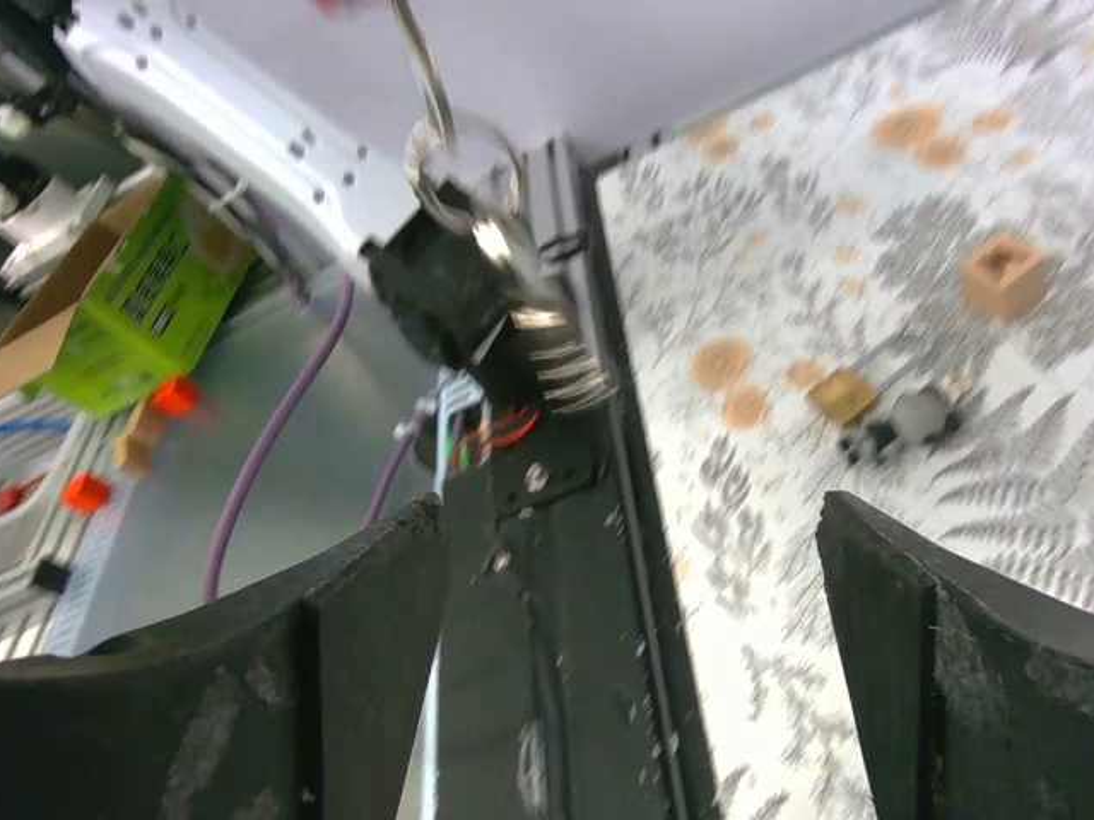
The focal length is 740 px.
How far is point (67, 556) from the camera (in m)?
0.644
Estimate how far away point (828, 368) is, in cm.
41.7
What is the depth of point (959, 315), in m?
0.401
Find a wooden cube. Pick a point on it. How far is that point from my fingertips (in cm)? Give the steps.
Where the fingertips would meet: pixel (633, 509), depth ~ 14.9 cm
Wooden cube: pixel (1005, 269), depth ~ 36.9 cm
Forward = object depth - fingertip depth = 36.9 - 14.9 = 22.0 cm
Right of the fingertips ~ 18.6 cm
Down from the fingertips ~ -9.3 cm
Distance = sqrt(forward**2 + right**2 + down**2) = sqrt(22.0**2 + 18.6**2 + (-9.3)**2) = 30.3 cm
